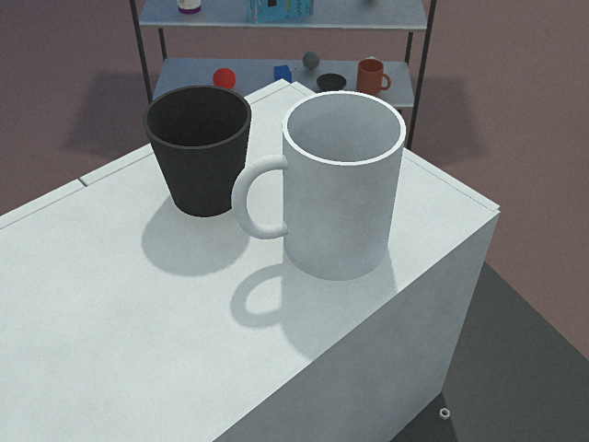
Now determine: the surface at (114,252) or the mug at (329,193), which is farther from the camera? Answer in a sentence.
The surface at (114,252) is the farther one.
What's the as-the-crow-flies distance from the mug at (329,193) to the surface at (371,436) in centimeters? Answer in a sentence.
I get 30.1 cm.
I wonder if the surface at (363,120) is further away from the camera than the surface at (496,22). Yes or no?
no
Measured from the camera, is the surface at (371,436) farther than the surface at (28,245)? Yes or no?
yes
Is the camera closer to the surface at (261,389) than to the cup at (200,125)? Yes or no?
yes
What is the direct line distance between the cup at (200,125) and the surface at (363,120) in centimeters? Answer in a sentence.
That's roughly 13.8 cm.
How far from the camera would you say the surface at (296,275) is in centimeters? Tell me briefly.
Looks like 44.6 cm.
